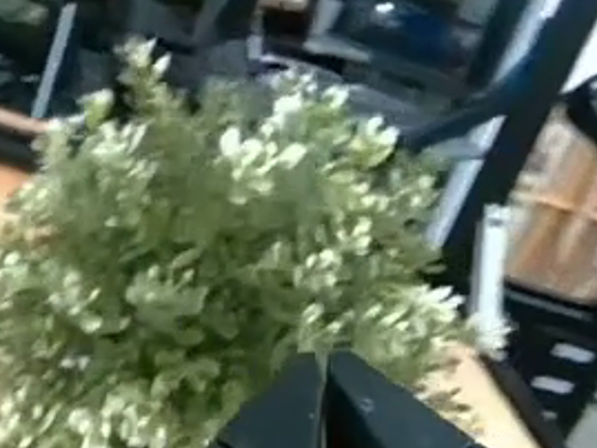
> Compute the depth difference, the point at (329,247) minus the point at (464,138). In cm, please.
Roughly -52.7 cm
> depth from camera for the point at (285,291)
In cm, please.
Roughly 21.7 cm
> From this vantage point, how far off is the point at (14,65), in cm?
Roughly 295.5 cm
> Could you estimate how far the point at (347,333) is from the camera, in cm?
Roughly 21.8 cm
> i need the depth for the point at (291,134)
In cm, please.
Roughly 21.5 cm
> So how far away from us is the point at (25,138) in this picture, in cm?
Roughly 72.2 cm
